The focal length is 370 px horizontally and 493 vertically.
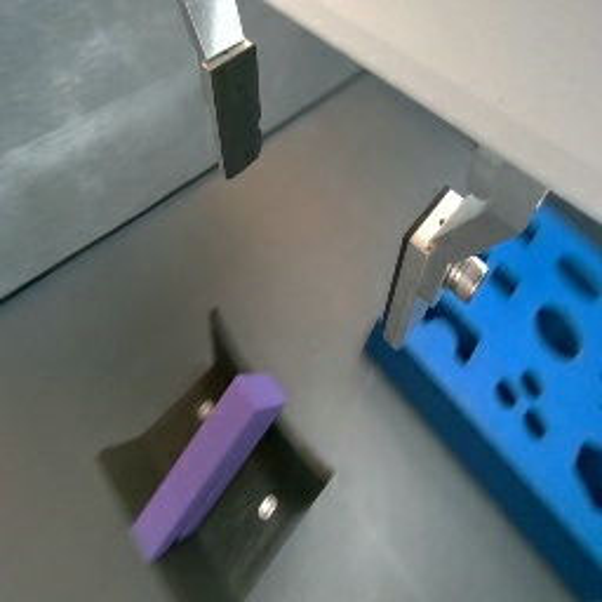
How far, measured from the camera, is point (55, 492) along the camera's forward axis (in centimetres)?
26.8

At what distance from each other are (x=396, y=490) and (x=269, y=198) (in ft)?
0.848

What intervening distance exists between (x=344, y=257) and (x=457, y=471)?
18.8 centimetres

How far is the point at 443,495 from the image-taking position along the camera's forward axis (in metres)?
0.307

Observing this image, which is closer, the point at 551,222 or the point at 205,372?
the point at 205,372

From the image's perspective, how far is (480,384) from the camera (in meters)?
0.298

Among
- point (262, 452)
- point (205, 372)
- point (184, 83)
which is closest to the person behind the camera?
point (262, 452)

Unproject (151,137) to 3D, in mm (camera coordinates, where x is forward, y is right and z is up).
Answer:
(375, -146, 126)

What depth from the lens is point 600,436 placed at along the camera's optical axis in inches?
11.58

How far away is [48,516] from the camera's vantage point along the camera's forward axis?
26.2cm

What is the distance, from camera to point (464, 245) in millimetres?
103

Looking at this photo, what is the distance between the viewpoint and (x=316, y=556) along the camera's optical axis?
0.276 m

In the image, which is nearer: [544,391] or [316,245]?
[544,391]

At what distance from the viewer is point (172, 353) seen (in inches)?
12.78

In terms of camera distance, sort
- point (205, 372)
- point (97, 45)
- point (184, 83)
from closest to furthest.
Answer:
point (205, 372) → point (97, 45) → point (184, 83)

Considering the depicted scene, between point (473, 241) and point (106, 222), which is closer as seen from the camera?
point (473, 241)

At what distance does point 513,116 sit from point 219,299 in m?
0.307

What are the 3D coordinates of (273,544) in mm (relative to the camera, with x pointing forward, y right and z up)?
(269, -15, -135)

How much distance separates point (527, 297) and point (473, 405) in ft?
0.377

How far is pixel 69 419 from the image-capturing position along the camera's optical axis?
0.950 feet

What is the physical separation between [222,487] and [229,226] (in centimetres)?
20.9

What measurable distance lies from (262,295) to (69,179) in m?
0.195

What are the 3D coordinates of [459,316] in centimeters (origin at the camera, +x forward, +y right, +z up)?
(32.4, 14.7, -1.0)
